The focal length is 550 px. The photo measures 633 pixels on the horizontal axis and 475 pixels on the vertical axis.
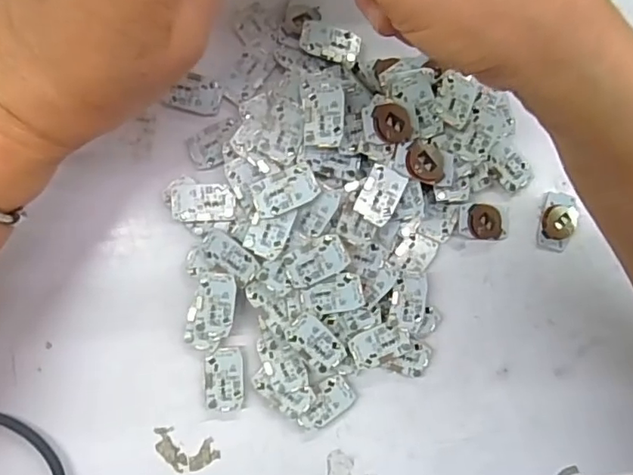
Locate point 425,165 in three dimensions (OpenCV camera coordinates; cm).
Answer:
(5.1, -3.4, 25.6)

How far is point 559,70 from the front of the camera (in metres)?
0.173

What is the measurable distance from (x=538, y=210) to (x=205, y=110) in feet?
0.590

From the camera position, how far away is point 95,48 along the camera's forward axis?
7.07 inches

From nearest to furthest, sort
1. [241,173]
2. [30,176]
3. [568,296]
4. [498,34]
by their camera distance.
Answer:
[498,34] < [30,176] < [241,173] < [568,296]

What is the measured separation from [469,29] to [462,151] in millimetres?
99

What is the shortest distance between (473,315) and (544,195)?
0.074 meters

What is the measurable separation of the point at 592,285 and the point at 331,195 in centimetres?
15.1

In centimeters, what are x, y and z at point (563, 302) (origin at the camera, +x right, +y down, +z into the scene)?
(13.1, 3.4, 29.1)

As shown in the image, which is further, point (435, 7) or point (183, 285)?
point (183, 285)

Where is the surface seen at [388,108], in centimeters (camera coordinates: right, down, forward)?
(3.3, -5.8, 24.9)

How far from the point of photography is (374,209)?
0.256 meters

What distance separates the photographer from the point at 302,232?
26.0 centimetres

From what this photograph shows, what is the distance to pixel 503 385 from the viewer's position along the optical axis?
285mm

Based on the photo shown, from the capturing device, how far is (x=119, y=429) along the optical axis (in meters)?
0.269

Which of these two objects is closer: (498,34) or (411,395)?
(498,34)

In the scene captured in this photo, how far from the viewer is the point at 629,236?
0.213m

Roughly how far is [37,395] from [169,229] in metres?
0.100

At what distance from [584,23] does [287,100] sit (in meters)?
0.131

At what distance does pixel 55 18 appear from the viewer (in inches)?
6.93

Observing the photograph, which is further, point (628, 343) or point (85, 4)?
point (628, 343)

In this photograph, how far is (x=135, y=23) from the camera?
0.176 m

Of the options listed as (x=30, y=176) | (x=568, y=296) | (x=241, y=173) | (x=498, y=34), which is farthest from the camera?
(x=568, y=296)
